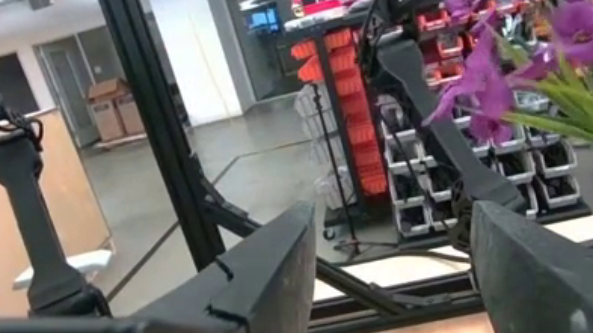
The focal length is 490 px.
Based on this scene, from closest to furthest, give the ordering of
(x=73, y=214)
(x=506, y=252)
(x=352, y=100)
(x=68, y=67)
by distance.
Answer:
(x=506, y=252), (x=352, y=100), (x=73, y=214), (x=68, y=67)

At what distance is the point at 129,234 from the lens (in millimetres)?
3794

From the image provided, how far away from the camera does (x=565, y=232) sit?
0.715 m

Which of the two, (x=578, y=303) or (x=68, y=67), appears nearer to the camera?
(x=578, y=303)

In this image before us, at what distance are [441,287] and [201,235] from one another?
332mm

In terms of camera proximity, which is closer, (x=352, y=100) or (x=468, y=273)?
(x=468, y=273)

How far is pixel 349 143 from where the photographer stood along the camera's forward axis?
2596 millimetres

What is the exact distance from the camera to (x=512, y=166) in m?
2.182

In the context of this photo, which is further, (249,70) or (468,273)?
(249,70)

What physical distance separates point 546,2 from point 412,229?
6.786 feet

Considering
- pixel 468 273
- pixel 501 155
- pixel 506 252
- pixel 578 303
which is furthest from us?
pixel 501 155

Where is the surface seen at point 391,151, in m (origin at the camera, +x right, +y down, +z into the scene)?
(0.448, -0.072, 2.252)

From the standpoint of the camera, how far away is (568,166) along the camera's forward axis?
6.841 ft

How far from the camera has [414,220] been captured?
2.310 meters

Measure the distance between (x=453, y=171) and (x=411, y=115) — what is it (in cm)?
9.6

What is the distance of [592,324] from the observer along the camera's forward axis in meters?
0.059

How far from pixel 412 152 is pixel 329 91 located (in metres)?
0.574

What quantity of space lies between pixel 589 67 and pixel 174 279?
2.848m

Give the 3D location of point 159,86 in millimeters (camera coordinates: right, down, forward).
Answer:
(-162, -96, 593)

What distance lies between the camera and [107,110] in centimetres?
525.3

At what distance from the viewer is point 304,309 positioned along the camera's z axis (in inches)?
3.69

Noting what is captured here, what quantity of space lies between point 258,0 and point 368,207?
10.210 ft

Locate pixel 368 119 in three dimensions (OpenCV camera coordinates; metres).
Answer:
(0.381, -0.245, 2.504)
